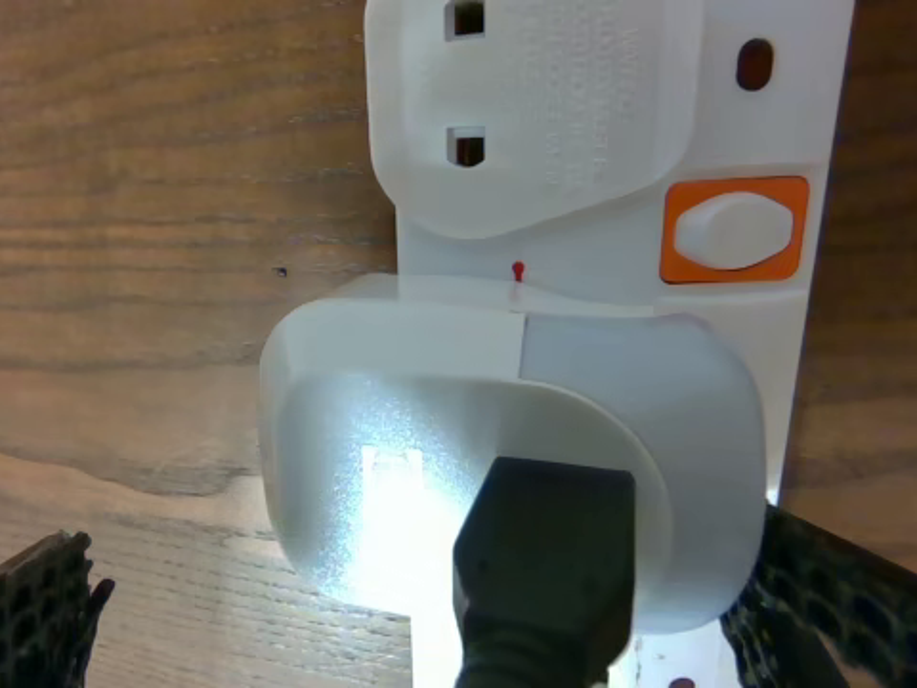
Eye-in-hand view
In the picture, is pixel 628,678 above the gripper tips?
No.
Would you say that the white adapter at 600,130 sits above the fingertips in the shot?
Yes.
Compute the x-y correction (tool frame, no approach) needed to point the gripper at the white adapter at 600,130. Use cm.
The in-plane displacement between the gripper axis and the white adapter at 600,130 amounts to 3.3 cm right and 6.2 cm up.
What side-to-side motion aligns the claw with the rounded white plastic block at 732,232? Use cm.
Taken left-right from the claw, the rounded white plastic block at 732,232 is located 5.4 cm right.
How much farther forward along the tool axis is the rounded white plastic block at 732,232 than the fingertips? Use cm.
The along-axis distance from the fingertips to the rounded white plastic block at 732,232 works out to 2.0 cm.
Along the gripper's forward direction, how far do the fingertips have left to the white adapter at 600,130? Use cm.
The white adapter at 600,130 lies ahead of the gripper tips, along the gripper axis, by 2.3 cm.
